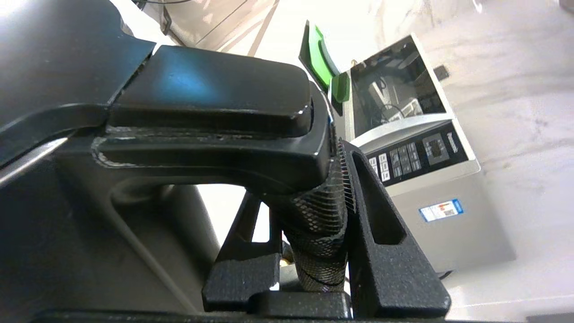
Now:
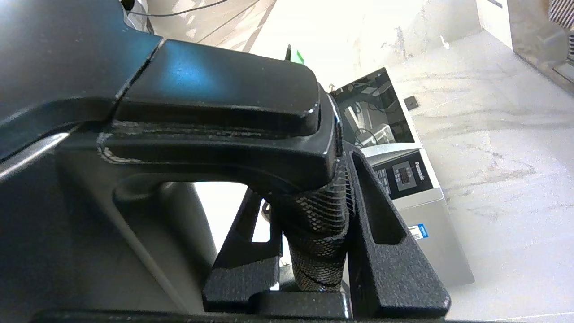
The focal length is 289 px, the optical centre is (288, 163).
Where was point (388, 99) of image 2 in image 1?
[415, 71]
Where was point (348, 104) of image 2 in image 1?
[371, 79]
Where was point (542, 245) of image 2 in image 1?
out of view
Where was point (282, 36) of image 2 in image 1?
[298, 12]
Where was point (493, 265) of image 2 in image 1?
[537, 241]
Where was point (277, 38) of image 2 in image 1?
[294, 14]
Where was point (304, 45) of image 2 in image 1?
[322, 19]
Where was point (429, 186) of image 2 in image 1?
[464, 158]
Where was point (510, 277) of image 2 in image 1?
[557, 253]
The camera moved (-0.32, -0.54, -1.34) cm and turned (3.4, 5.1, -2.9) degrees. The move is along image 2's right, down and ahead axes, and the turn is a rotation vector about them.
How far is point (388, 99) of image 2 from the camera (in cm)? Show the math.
Match in image 1: (415, 71)
Lens distortion: small
Without the rotation = (415, 71) rotated by (-3.4, -5.1, 2.9) degrees = (387, 98)
Shift in x = 387 − 388 = -1 px, too small to triangulate
Estimated depth ≈ 68.1 cm
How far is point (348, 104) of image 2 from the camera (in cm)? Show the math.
Match in image 1: (371, 79)
Lens distortion: small
Without the rotation = (371, 79) rotated by (-3.4, -5.1, 2.9) degrees = (346, 102)
Shift in x = 346 − 348 = -2 px, too small to triangulate
Estimated depth ≈ 78.9 cm
